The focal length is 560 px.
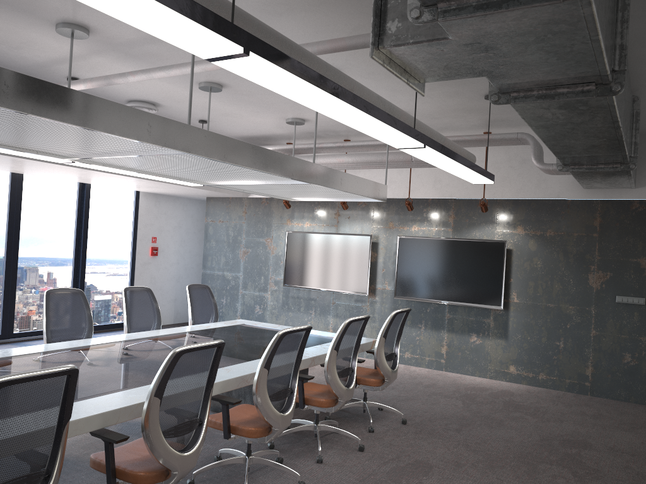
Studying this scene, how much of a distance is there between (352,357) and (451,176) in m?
4.21

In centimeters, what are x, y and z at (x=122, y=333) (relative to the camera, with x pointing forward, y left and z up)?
(984, 352, -160)

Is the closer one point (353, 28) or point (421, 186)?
point (353, 28)

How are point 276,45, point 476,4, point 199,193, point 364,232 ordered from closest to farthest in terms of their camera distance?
point 476,4 → point 276,45 → point 364,232 → point 199,193

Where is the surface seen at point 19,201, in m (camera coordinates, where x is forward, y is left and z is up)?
(8.50, 4.61, 0.61)

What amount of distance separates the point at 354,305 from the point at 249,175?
4436 mm

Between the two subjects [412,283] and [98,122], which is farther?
[412,283]

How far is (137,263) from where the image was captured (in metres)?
10.4

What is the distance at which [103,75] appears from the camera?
525 cm

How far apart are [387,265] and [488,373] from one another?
2162mm

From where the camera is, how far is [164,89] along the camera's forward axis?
616cm

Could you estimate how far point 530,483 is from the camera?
428cm

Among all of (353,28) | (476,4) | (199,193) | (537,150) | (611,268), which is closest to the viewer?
(476,4)

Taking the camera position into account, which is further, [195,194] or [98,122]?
[195,194]

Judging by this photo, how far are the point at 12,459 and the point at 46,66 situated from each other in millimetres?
4444

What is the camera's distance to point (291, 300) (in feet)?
31.4

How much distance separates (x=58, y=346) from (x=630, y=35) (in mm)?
5041

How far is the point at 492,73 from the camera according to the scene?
2936 mm

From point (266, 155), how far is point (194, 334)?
2.19 metres

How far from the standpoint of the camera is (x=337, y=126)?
7.57 meters

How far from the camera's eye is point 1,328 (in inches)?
329

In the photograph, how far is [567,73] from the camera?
2.88 m

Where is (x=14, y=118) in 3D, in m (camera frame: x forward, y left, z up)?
(3.04, 1.68, 0.67)
